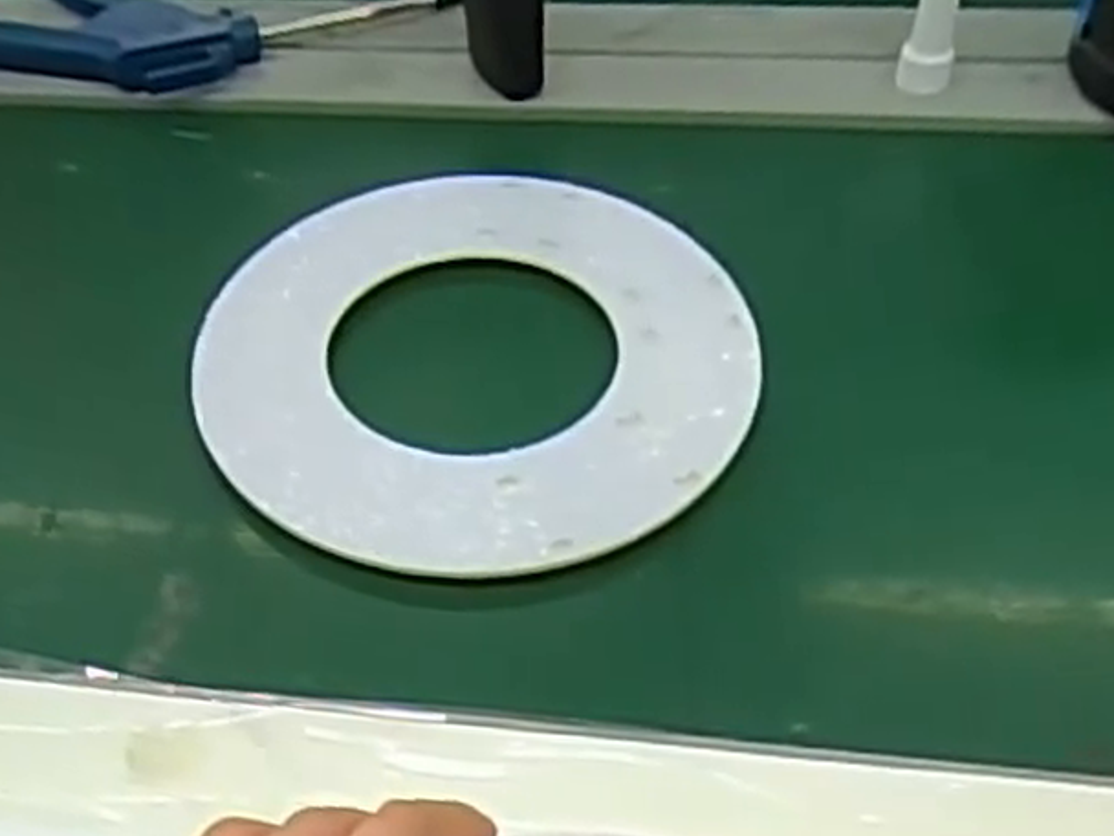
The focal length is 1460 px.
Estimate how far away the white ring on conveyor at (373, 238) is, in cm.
51.5
